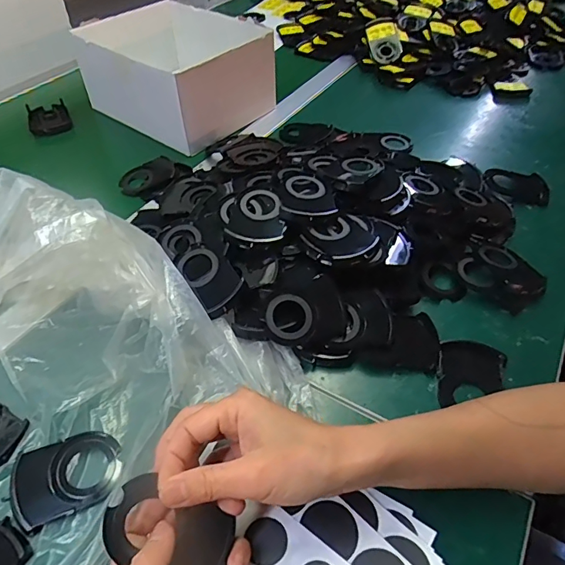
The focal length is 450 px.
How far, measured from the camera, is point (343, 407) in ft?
1.259

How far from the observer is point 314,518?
316mm

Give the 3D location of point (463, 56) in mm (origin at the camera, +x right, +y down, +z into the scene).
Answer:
(320, -401, 803)

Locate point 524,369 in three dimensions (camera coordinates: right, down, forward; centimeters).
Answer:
(21.4, 7.7, 40.1)

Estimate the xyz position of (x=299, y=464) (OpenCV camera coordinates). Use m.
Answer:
(0.010, 0.110, 0.274)

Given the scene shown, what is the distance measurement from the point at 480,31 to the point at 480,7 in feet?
0.345

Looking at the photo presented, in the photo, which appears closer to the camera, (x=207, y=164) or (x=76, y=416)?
(x=76, y=416)

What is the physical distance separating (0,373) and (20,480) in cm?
10.7

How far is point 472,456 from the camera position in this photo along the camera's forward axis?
303 millimetres

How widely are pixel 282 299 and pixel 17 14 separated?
1.065 meters

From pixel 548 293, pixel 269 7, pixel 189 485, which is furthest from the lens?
pixel 269 7

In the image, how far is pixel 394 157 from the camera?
0.613m

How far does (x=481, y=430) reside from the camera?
0.304 metres

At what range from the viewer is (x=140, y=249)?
42.9cm

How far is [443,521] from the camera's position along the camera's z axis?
1.032ft

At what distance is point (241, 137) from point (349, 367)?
0.367 metres

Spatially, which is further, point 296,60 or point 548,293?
point 296,60

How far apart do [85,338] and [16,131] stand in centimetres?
43.9

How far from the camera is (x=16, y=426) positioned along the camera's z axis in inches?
14.51

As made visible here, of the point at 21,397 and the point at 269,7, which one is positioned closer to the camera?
the point at 21,397

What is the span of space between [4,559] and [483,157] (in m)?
0.692

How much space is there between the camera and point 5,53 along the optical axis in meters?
1.044

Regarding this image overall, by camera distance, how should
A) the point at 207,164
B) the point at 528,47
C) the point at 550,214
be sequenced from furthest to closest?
the point at 528,47
the point at 207,164
the point at 550,214
